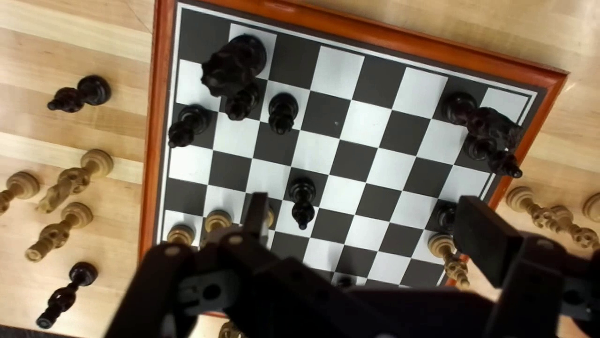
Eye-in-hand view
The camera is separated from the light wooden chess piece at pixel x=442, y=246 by 36.6 centimetres.
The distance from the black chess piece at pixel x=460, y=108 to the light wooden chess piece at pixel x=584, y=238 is 19.7 centimetres.
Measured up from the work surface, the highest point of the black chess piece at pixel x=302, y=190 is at 7.9 centimetres.
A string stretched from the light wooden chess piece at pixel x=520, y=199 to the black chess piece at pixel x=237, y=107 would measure 30.9 centimetres.
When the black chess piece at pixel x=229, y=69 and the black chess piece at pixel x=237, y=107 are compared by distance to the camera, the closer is the black chess piece at pixel x=229, y=69.
